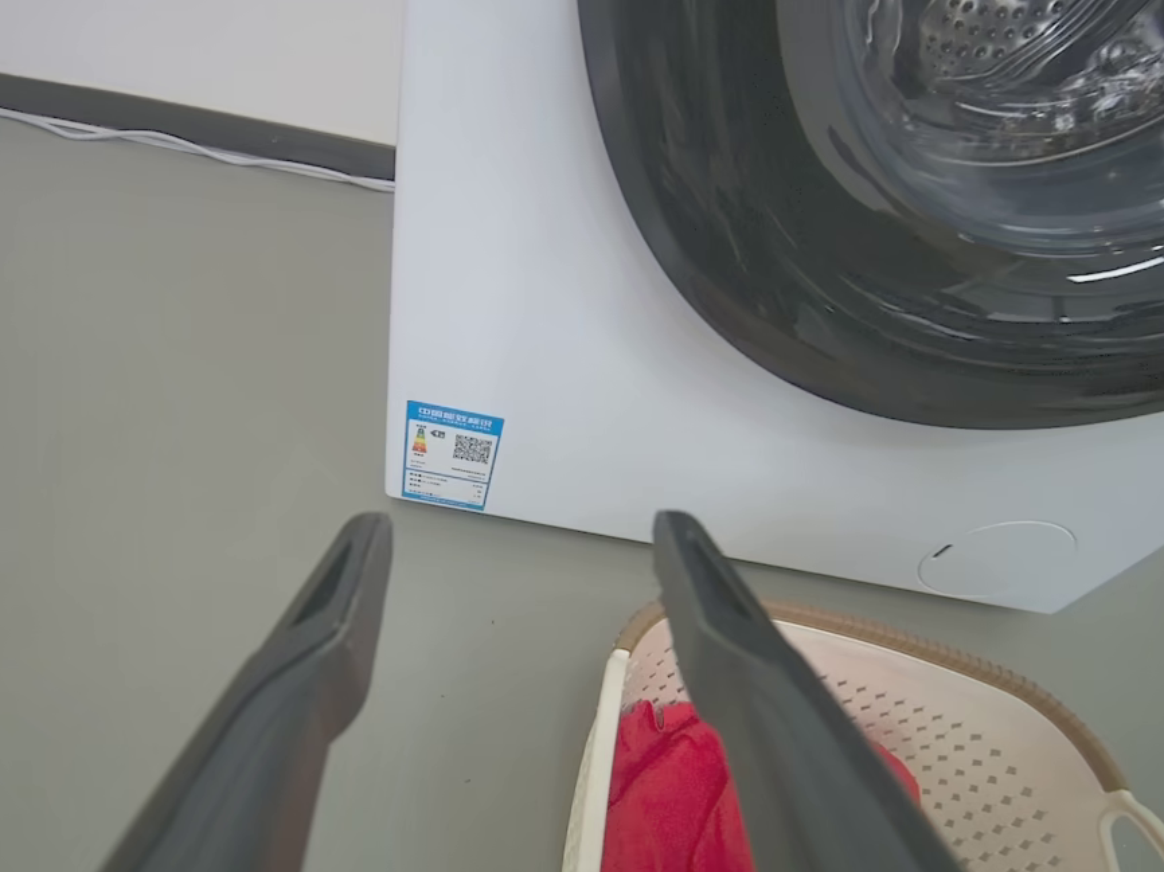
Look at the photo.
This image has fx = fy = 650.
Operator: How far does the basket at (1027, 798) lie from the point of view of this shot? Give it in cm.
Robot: 36.9 centimetres
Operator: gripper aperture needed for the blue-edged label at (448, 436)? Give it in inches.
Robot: 2.5 inches
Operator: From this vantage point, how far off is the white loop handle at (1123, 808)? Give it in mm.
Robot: 325 millimetres
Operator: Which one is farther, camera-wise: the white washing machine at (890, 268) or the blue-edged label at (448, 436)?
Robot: The blue-edged label
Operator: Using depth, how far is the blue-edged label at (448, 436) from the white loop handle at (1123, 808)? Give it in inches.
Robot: 17.1 inches
